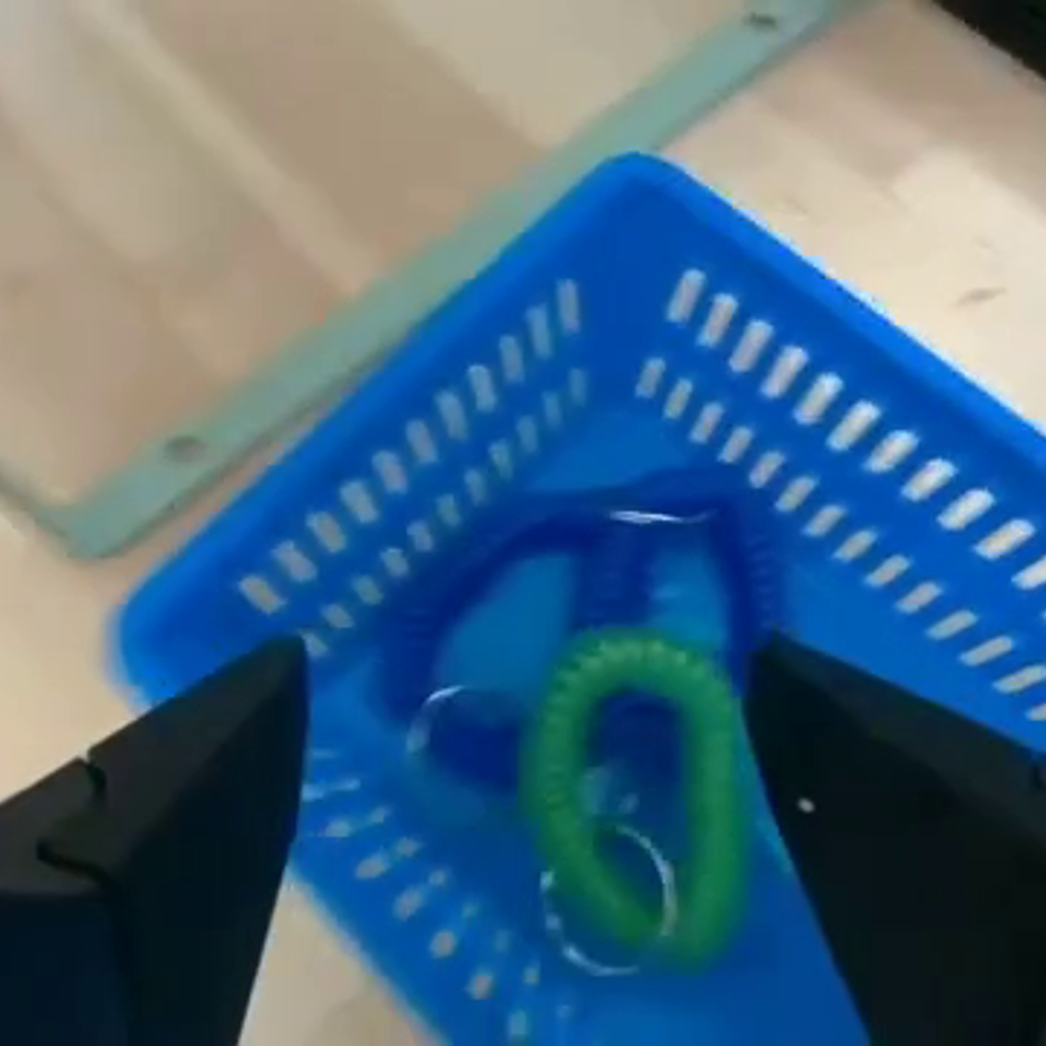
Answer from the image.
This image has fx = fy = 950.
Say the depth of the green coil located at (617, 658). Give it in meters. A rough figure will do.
Somewhere near 0.15 m.
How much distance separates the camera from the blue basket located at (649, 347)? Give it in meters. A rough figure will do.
Roughly 0.18 m.
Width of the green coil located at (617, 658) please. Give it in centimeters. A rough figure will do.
I'd put it at 4 cm.
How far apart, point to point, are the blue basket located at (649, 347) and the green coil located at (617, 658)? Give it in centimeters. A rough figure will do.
Approximately 6 cm.
